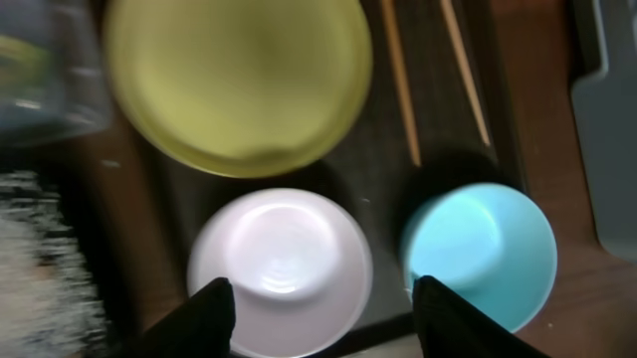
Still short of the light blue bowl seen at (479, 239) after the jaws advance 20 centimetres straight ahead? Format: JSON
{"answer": false}
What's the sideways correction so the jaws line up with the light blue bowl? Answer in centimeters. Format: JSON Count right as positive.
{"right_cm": 13.8}
